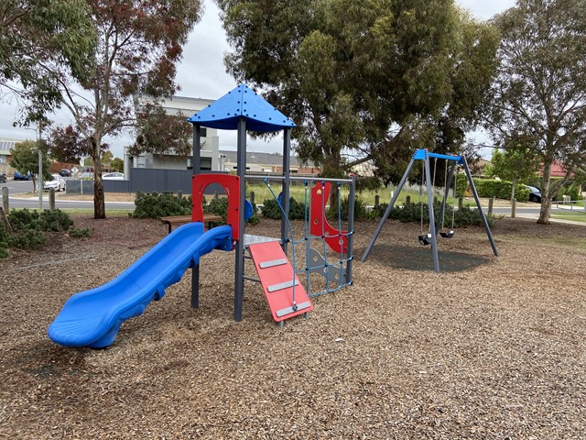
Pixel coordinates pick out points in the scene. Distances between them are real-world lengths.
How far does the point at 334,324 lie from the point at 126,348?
1973mm

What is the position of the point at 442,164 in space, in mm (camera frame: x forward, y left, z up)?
(15539, -5590, 2068)

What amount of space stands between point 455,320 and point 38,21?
6.83 m

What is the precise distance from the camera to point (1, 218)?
8211 millimetres

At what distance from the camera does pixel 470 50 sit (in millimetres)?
12281

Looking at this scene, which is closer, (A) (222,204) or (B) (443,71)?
(B) (443,71)

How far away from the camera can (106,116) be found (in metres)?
11.6

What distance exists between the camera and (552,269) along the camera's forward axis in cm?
741

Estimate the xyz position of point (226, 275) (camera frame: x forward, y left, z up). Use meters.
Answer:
(6.31, 1.01, -0.84)

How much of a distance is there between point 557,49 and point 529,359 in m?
11.7

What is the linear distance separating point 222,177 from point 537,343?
3.39 m

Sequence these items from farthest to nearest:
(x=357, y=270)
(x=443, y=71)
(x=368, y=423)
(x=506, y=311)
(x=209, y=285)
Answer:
(x=443, y=71) > (x=357, y=270) > (x=209, y=285) > (x=506, y=311) > (x=368, y=423)

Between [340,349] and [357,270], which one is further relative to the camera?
[357,270]

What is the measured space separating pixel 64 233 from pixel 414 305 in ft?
26.4

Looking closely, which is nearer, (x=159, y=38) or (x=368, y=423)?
(x=368, y=423)

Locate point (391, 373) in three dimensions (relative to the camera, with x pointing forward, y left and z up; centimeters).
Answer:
(315, -74, -116)

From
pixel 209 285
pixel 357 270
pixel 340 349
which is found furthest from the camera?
pixel 357 270

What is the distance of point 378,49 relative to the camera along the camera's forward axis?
1027 centimetres

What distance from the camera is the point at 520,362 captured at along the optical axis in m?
3.42

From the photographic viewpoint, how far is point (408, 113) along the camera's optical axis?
37.9 ft

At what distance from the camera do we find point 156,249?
3.99 m

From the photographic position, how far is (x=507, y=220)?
16.4 meters

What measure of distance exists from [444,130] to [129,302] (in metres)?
11.9
